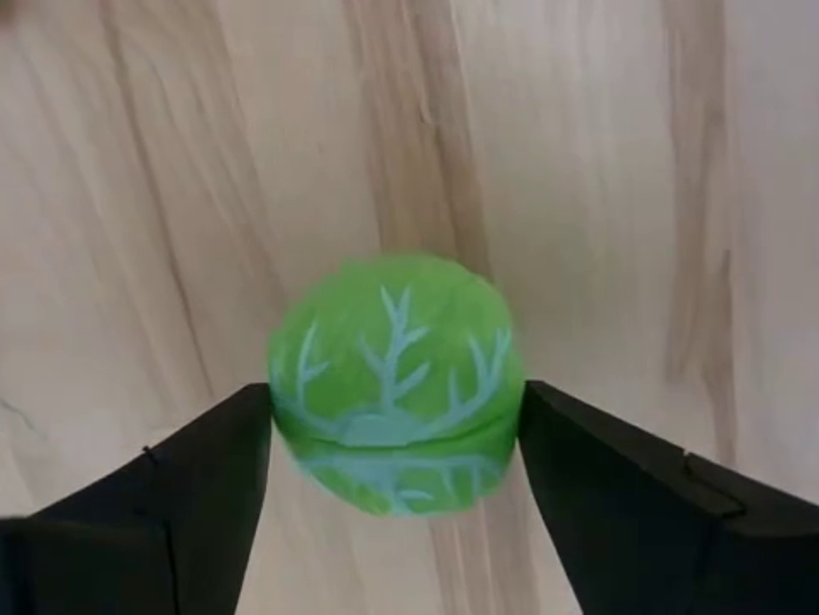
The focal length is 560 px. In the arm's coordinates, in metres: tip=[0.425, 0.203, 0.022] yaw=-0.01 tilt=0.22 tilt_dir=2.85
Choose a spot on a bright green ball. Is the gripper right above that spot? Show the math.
Bright green ball: at (396, 373)
Where the gripper would land: (392, 404)
Offset right in the picture ~ 0.002 m
Offset up in the picture ~ 0.013 m
Picture right, in the arm's axes = (cos(yaw), sin(yaw)) = (cos(-0.01), sin(-0.01)) = (1.000, -0.010)
Picture up, in the arm's axes = (-sin(yaw), cos(yaw)) = (0.010, 1.000)
Move = offset right * picture right + offset up * picture up = 0.002 * (1.000, -0.010) + 0.013 * (0.010, 1.000) = (0.002, 0.013) m
Goal = tip + move = (0.425, 0.203) + (0.002, 0.013) = (0.427, 0.216) m
Distance to move = sqrt(0.002**2 + 0.013**2) = 0.013 m
Lined up (within 0.02 m)? 0.013 < 0.02, so yes
